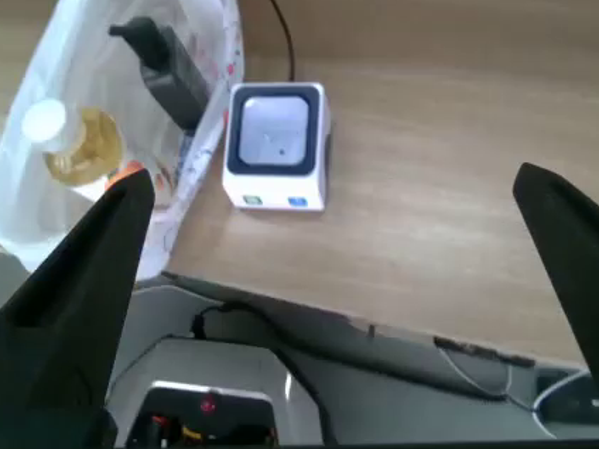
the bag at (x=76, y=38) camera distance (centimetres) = 42.5
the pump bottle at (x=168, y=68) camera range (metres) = 0.438
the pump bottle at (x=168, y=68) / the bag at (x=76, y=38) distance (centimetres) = 8.6
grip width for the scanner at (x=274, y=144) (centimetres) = 9.7
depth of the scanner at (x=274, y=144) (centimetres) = 43.6
